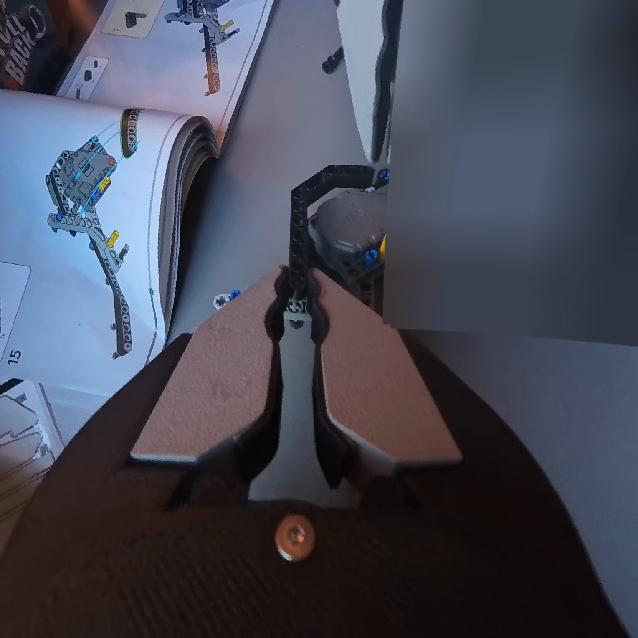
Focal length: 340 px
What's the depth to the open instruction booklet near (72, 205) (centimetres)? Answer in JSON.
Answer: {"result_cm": 16.5}
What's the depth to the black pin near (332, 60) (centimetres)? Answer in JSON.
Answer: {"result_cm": 21.3}
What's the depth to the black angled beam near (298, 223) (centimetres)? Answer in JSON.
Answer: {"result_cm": 14.4}
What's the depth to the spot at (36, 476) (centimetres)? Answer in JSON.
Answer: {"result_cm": 16.0}
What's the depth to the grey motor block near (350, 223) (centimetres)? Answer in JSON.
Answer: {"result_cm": 15.1}
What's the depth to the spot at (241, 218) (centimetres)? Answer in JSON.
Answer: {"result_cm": 19.2}
